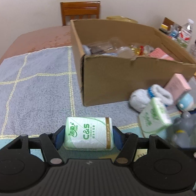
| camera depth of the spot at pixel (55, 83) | 236mm |
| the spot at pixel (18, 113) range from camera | 180mm |
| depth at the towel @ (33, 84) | 228mm |
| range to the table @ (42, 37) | 418mm |
